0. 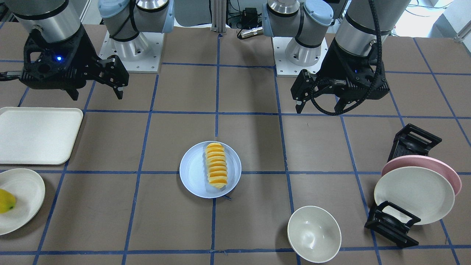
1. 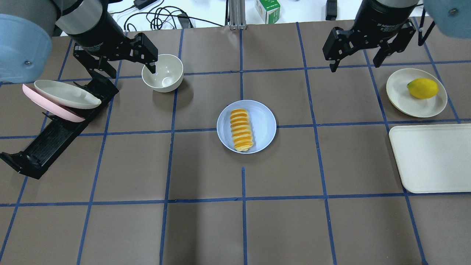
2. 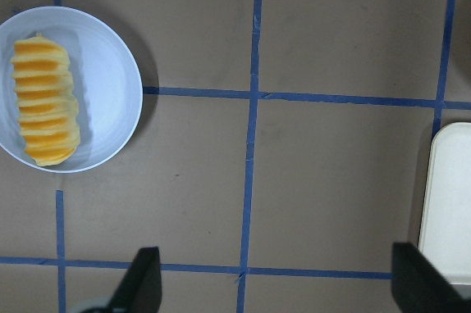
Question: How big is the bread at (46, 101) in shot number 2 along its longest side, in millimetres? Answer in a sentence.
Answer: The real-world length of the bread at (46, 101) in shot number 2 comes to approximately 154 mm.

